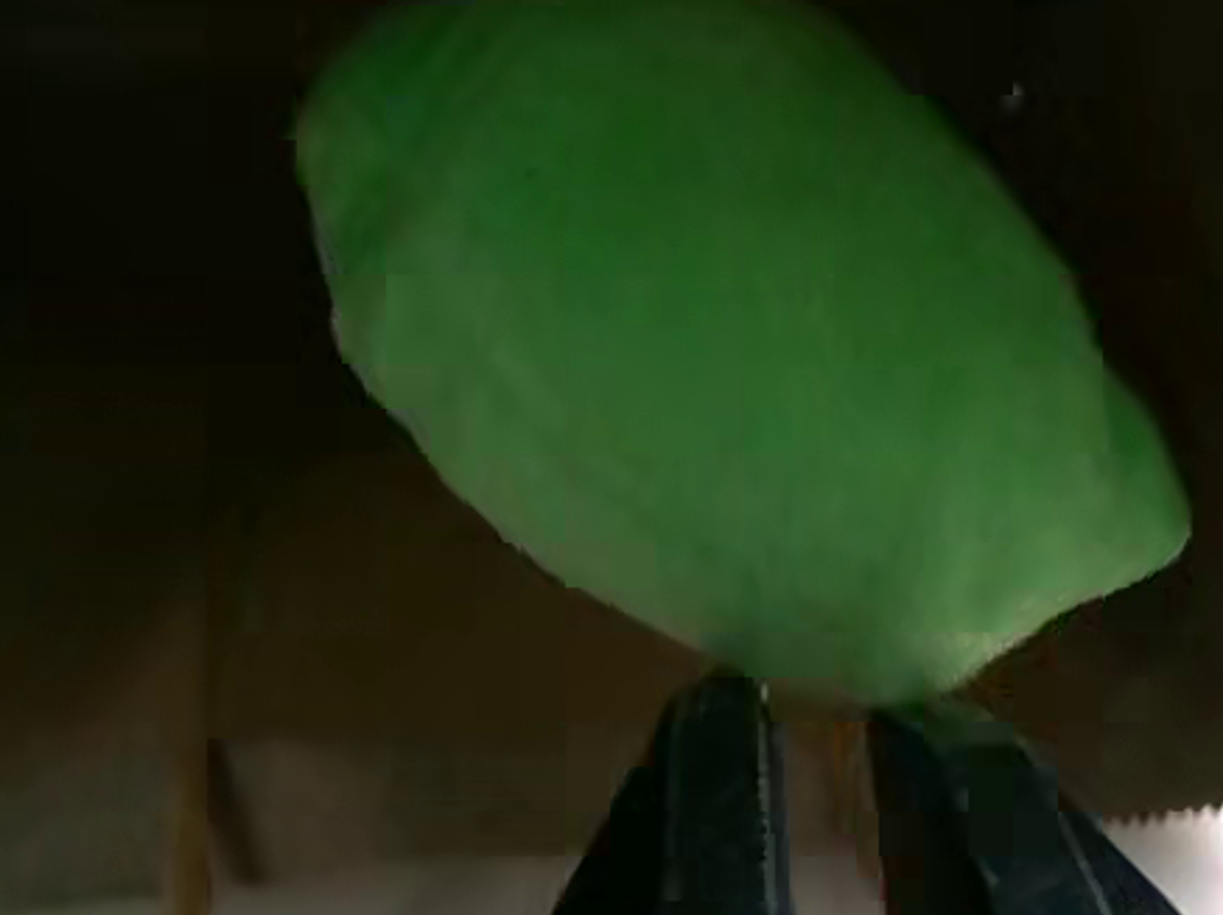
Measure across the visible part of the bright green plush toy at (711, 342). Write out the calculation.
Real size ≈ 5.9 cm
Endpoints: (496, 528), (956, 132)
Size in the image = √((956 - 496)² + (528 - 132)²) = 607 px
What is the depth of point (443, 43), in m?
0.096
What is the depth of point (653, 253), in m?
0.089
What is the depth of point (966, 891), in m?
0.069
